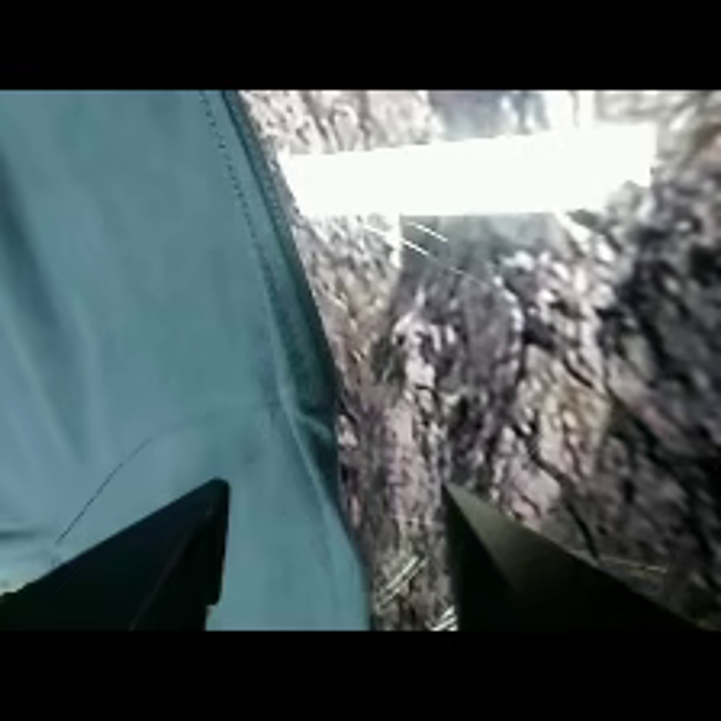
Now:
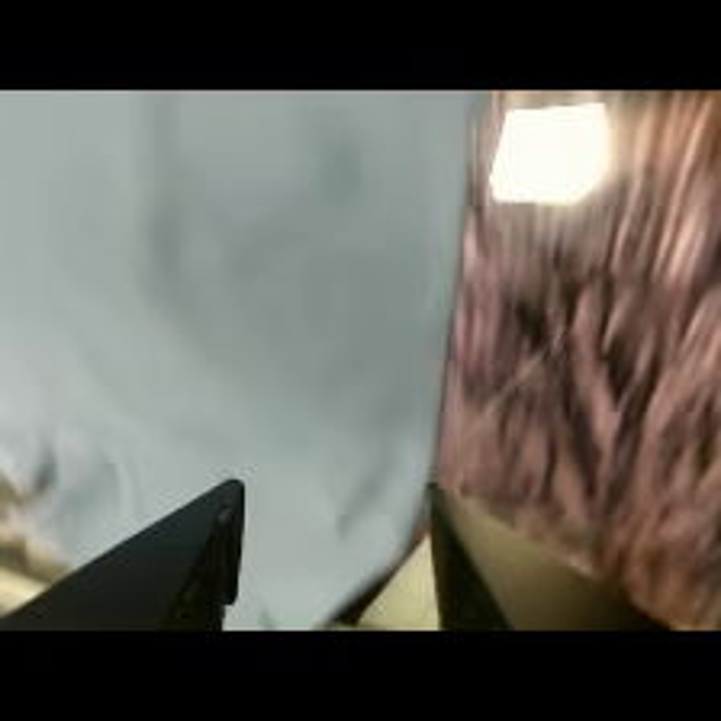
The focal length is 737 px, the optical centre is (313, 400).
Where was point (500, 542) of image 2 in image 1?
on the gripper
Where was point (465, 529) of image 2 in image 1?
on the gripper
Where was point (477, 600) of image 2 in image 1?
on the gripper
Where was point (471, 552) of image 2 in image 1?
on the gripper
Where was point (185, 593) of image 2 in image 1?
on the gripper
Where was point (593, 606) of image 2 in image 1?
on the gripper
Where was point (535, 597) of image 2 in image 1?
on the gripper
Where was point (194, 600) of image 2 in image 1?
on the gripper
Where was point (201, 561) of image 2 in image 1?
on the gripper
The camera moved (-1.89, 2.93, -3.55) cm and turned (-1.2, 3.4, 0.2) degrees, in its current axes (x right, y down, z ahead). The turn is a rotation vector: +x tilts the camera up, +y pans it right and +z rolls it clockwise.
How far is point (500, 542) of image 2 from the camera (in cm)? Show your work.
Same point in image 1: it moves with the camera, so can't triangulate
Estimated depth ~ 15.6 cm
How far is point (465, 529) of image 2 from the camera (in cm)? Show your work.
Same point in image 1: it moves with the camera, so can't triangulate
Estimated depth ~ 16.4 cm
